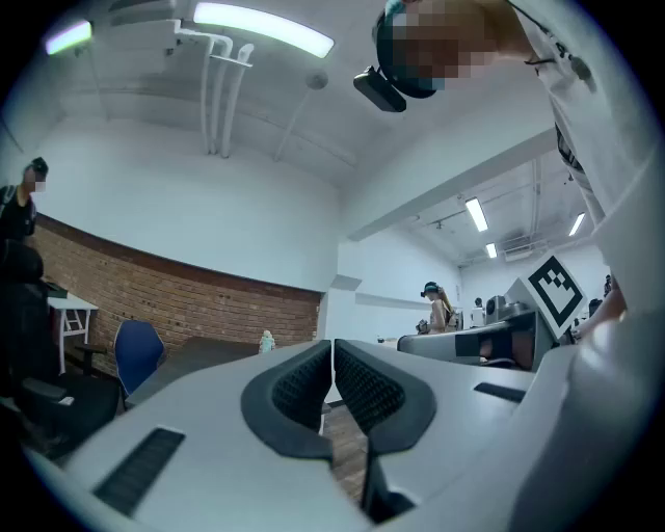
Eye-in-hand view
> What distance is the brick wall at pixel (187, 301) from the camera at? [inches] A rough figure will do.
Estimated at 51 inches.
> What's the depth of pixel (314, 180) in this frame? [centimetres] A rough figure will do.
Pixel (314, 180) sits about 241 centimetres away.
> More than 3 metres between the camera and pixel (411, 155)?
no
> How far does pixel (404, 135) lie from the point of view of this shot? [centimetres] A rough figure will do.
Maybe 152 centimetres.
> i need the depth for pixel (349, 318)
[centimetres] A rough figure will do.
Approximately 213 centimetres.
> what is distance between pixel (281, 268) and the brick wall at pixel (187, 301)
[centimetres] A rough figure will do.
My estimate is 111 centimetres.
